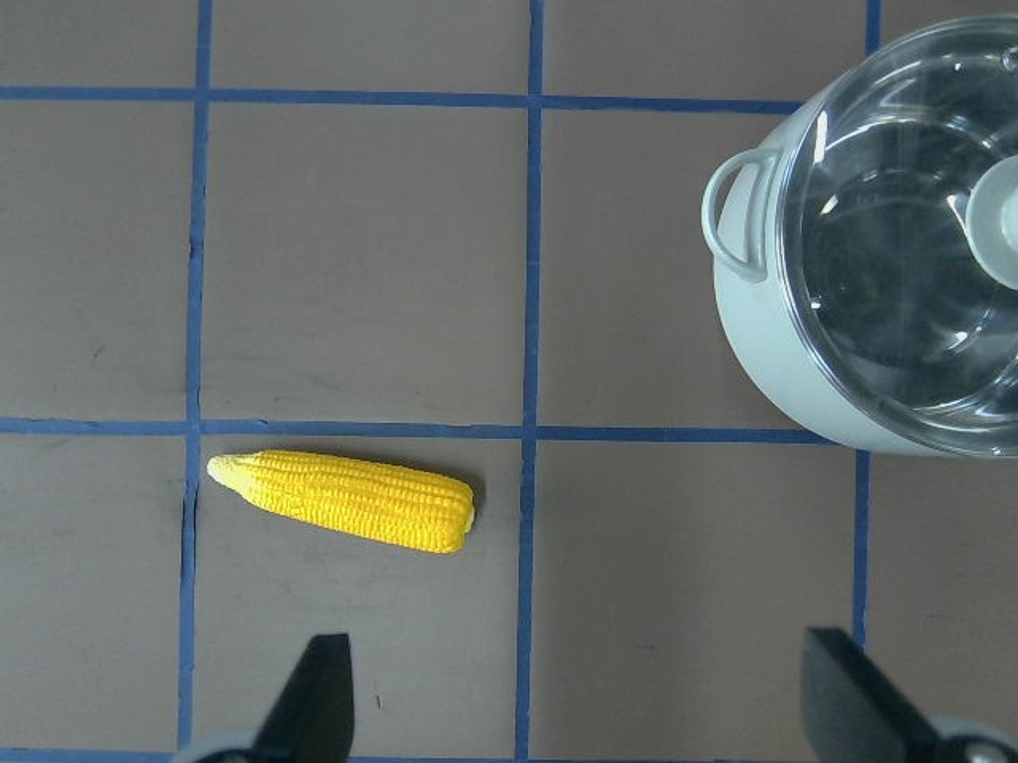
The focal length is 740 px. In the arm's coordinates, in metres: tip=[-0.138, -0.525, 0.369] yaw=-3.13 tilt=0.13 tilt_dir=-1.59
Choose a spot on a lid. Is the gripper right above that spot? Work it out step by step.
Lid: pixel (899, 189)
Where the gripper would land: (530, 477)
Gap right in the image ≈ 0.240 m
Gap up in the image ≈ 0.188 m
Image right, in the arm's axes = (cos(yaw), sin(yaw)) = (cos(-3.13), sin(-3.13)) = (-1.000, -0.012)
Image up, in the arm's axes = (-sin(yaw), cos(yaw)) = (0.012, -1.000)
Move = gap right × image right + gap up × image up = 0.240 × (-1.000, -0.012) + 0.188 × (0.012, -1.000) = (-0.238, -0.191) m
New position = tip + move = (-0.138, -0.525) + (-0.238, -0.191) = (-0.376, -0.716) m
Length of the move = √((-0.238)² + (-0.191)²) = 0.305 m
Lined up (within 0.02 m)? 0.305 ≥ 0.02, so no
